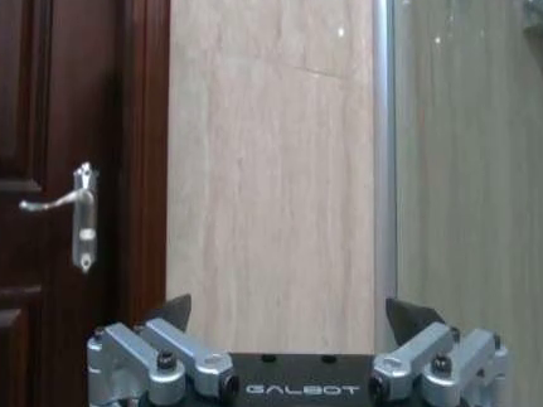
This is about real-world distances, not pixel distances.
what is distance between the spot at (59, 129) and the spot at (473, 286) Roughly 804 millimetres in a straight line.
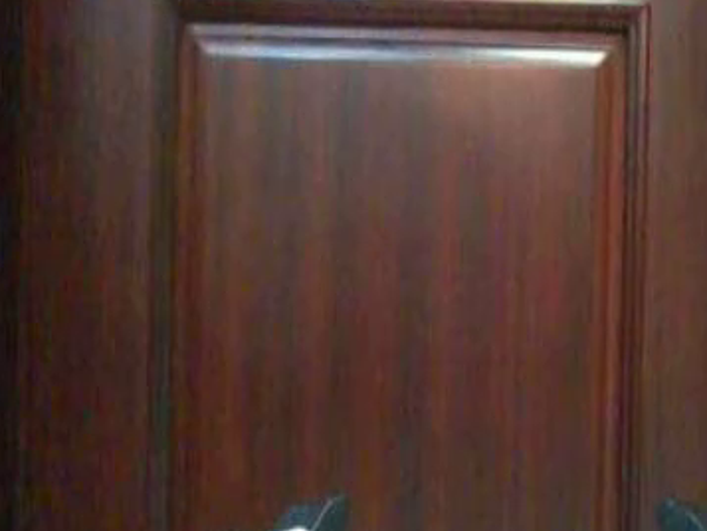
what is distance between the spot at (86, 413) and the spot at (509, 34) Roughly 468 millimetres in a straight line.
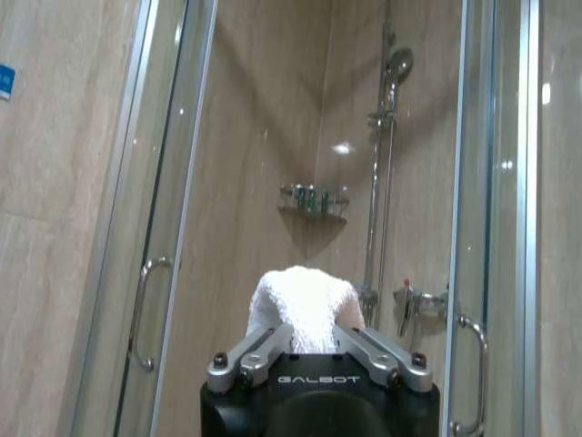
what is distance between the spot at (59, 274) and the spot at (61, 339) Roughly 132 millimetres in a straight line.
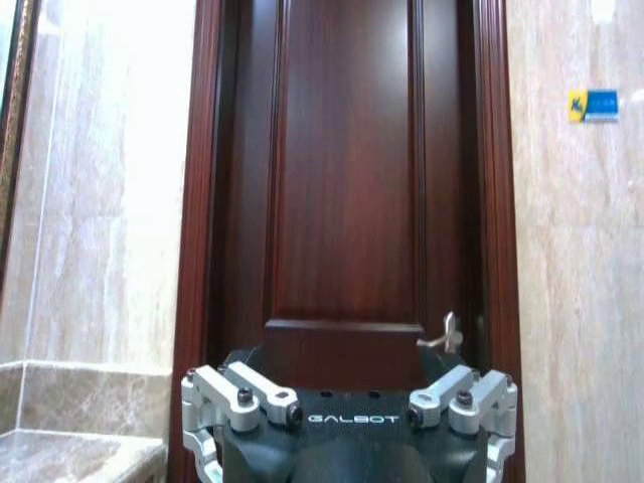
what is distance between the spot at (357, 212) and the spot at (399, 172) Roughly 150 millimetres in a straight line.
